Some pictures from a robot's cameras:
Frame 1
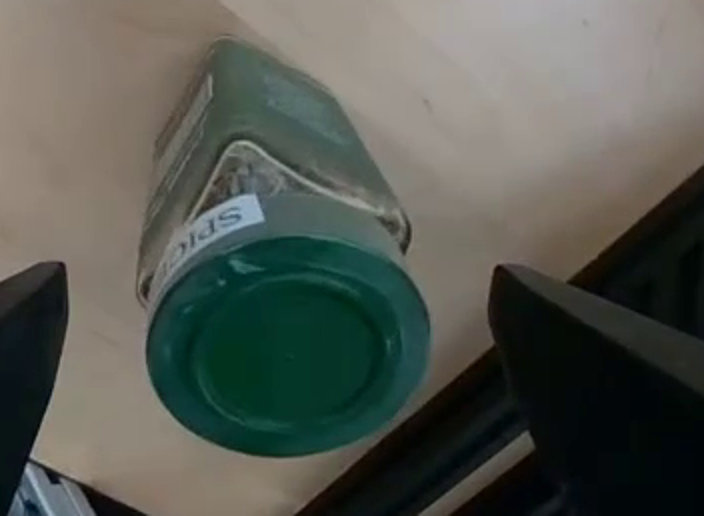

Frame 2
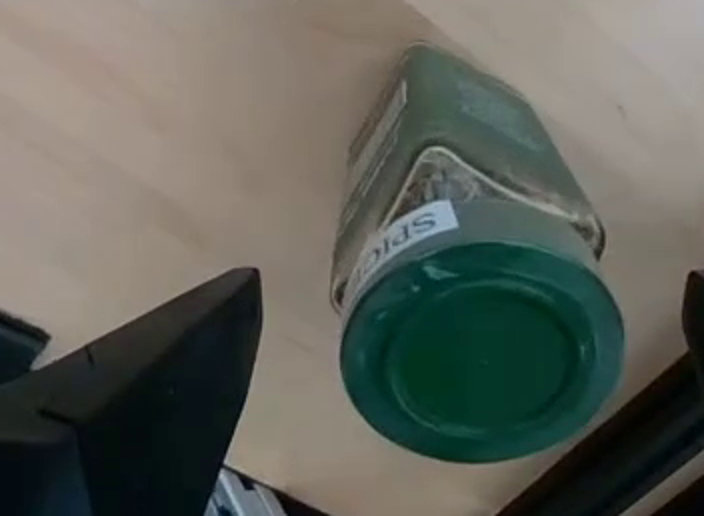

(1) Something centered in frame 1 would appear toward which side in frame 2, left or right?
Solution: Right
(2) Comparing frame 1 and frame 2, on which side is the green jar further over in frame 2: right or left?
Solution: Right
